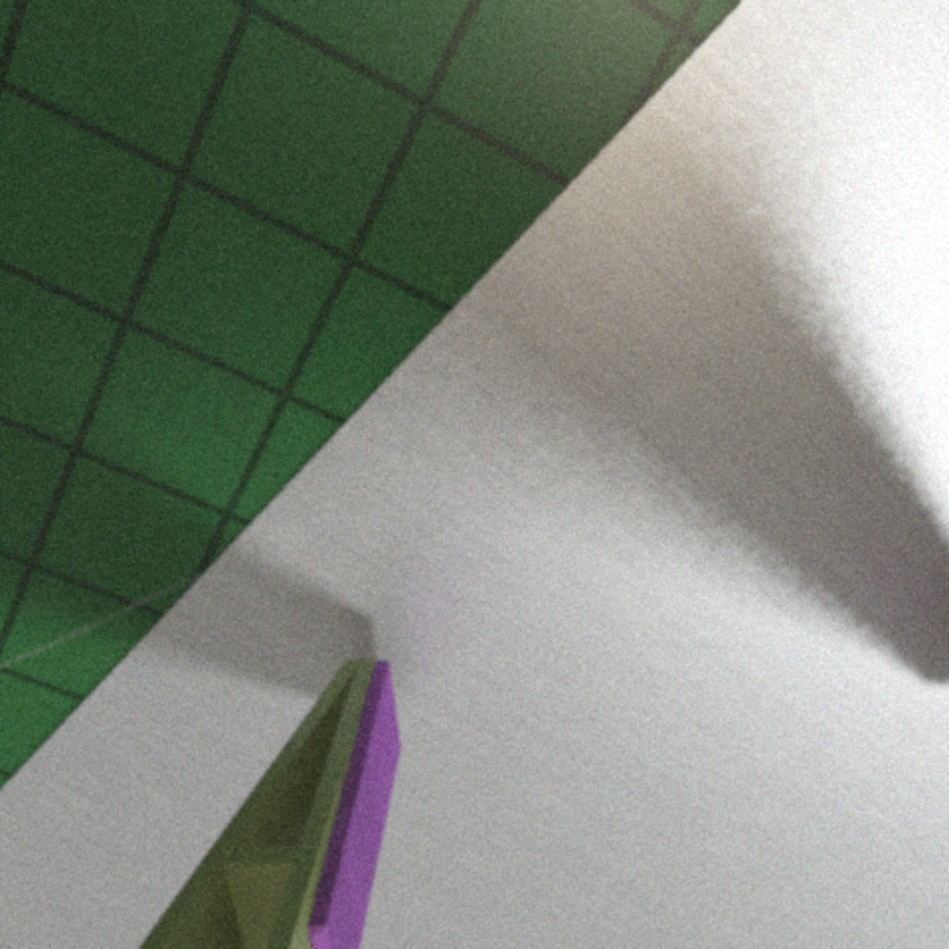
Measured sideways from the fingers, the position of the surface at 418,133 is three centimetres left.
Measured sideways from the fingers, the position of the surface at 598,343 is one centimetre left.
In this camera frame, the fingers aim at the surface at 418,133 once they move up.
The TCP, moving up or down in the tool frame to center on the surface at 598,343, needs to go four centimetres up.
